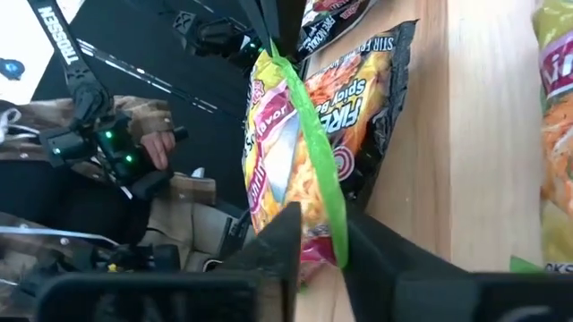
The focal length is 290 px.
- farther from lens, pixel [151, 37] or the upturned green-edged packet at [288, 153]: pixel [151, 37]
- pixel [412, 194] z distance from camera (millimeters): 155
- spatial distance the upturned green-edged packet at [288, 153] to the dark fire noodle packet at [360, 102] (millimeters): 79
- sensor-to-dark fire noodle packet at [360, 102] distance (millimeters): 175
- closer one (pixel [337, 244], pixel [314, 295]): pixel [337, 244]
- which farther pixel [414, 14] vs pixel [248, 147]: pixel [414, 14]
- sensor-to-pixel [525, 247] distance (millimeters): 102
